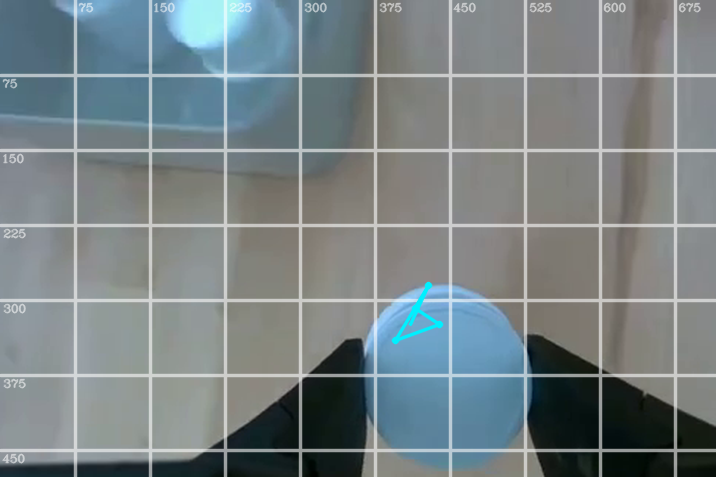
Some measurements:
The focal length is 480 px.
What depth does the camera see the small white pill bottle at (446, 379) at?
Around 10 centimetres.

